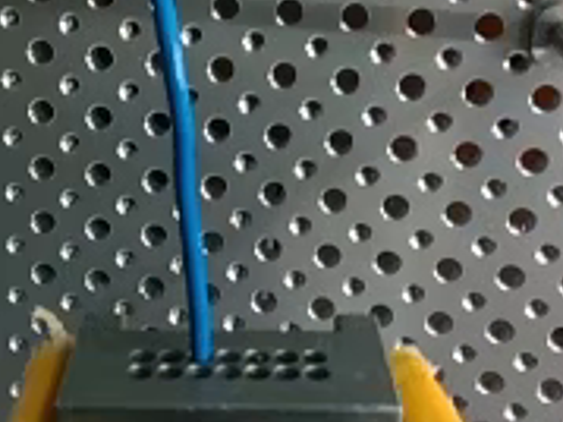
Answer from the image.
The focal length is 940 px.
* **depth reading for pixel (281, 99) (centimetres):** 30.5
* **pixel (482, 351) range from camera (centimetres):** 32.9
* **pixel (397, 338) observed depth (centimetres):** 33.1
